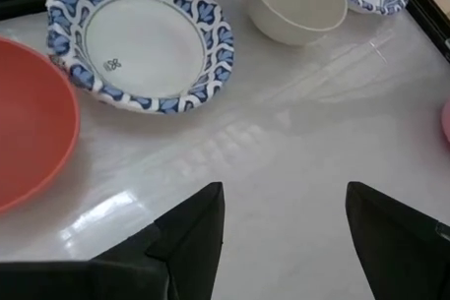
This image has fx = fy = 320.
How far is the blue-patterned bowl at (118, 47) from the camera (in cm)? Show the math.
Actual size ≈ 18.8 cm
Edge pixels: (47, 38), (232, 38)
Size in pixels = 232 − 47 = 185 px
Depth = focal length × actual size / size in pixels = 320 × 18.8 / 185 = 32.5 cm
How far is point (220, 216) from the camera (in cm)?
9.5
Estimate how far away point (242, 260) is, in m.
0.328
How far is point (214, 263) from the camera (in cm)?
9.1
